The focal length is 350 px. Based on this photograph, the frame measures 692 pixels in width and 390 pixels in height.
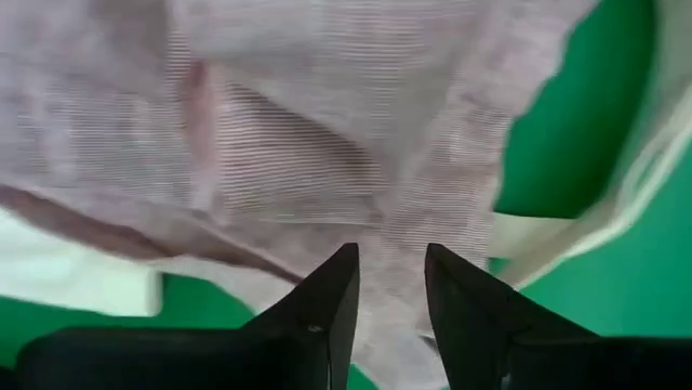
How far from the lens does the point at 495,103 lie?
0.16m

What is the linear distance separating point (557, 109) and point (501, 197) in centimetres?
5.0

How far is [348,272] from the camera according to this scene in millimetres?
83

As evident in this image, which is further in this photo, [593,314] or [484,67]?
[593,314]

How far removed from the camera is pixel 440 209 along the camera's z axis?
17.1 cm

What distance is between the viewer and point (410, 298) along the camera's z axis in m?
0.18

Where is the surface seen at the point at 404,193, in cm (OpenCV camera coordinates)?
(2.7, -0.2, 16.9)

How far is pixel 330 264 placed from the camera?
0.286ft

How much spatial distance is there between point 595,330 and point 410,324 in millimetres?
115

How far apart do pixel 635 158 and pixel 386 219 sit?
124 millimetres

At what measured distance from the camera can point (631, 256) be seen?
0.20 meters

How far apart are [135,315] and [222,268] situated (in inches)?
2.52

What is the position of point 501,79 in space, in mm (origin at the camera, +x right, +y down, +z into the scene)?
(69, -54, 157)

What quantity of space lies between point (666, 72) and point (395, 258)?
0.15 metres

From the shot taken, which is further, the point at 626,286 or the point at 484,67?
the point at 626,286

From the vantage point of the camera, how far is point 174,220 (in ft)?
0.54

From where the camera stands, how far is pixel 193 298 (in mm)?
186

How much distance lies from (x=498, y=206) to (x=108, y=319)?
216mm

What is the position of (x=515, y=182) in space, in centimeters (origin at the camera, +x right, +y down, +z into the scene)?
(8.5, -0.8, 17.8)

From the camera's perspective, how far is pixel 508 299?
0.225 ft
